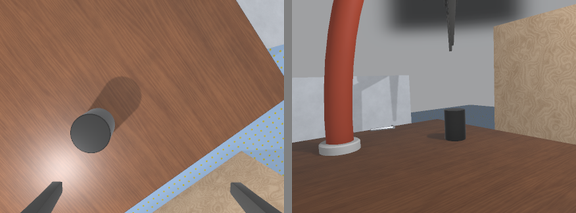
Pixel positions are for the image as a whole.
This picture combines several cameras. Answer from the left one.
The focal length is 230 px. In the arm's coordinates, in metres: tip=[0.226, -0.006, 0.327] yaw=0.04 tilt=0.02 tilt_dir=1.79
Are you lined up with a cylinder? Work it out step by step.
Cylinder: pixel (93, 130)
Where the gripper would land: (137, 124)
Offset right in the image ~ -0.061 m
Offset up in the image ~ 0.004 m
Image right, in the arm's axes = (cos(yaw), sin(yaw)) = (cos(0.04), sin(0.04)) = (0.999, 0.040)
Image up, in the arm's axes = (-sin(yaw), cos(yaw)) = (-0.040, 0.999)
Move = offset right * image right + offset up * image up = -0.061 * (0.999, 0.040) + 0.004 * (-0.040, 0.999) = (-0.061, 0.002) m
Target = tip + move = (0.226, -0.006) + (-0.061, 0.002) = (0.165, -0.004) m
Length of the move = sqrt((-0.061)**2 + 0.002**2) = 0.061 m
Lined up (within 0.02 m)? 0.061 >= 0.02, so no
